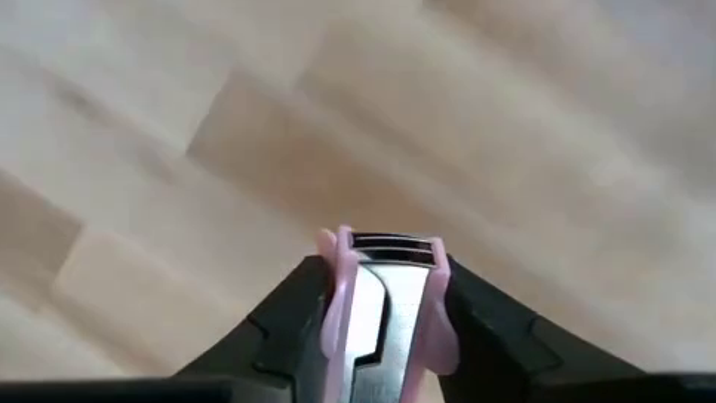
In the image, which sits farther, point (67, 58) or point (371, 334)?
point (67, 58)

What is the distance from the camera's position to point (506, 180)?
18.4 cm

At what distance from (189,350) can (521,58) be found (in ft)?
0.557

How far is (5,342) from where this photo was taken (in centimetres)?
18.9

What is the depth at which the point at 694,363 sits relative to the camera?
200 mm

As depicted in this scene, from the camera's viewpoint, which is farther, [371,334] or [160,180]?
[160,180]

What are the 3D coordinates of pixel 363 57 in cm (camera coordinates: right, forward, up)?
(0.2, 17.4, 5.2)

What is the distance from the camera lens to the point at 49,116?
0.571 ft

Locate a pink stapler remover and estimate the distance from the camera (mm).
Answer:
(380, 325), 97 mm

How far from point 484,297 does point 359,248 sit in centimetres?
2.6

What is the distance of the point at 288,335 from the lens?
2.74 inches

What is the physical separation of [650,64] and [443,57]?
75mm

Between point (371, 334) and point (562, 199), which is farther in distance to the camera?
point (562, 199)

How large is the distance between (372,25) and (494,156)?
0.065 m

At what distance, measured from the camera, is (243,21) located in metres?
0.171

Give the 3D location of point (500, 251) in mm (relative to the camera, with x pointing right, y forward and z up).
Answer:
(54, 189, -19)

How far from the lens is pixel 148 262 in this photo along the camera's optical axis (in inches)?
7.29

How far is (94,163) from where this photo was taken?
0.178 m
